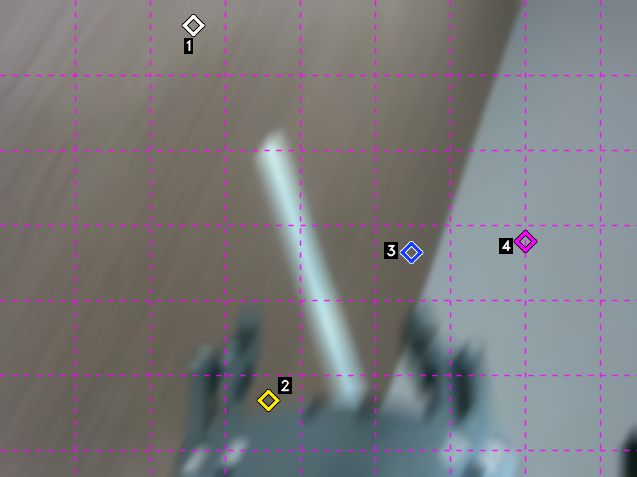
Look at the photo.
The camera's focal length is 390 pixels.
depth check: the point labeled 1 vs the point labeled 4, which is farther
It's the point labeled 4.
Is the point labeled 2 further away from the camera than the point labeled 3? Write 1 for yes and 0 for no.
0
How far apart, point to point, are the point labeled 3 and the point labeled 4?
My estimate is 21.5 centimeters.
